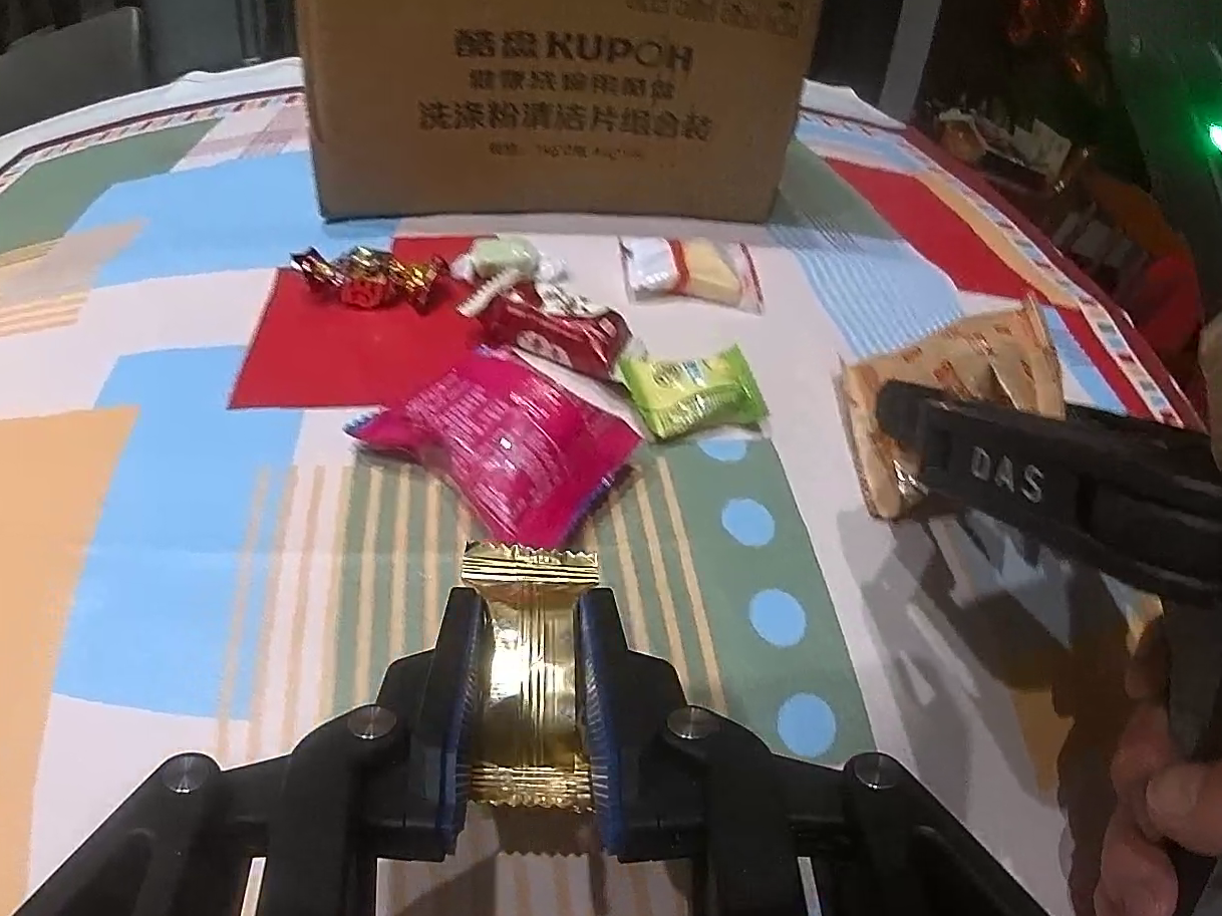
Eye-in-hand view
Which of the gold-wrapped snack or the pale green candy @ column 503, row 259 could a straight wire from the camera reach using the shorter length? the gold-wrapped snack
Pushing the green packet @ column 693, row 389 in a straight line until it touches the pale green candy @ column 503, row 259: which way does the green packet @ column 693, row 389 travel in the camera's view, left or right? left
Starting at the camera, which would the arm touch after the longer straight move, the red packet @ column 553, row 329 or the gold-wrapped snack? the red packet
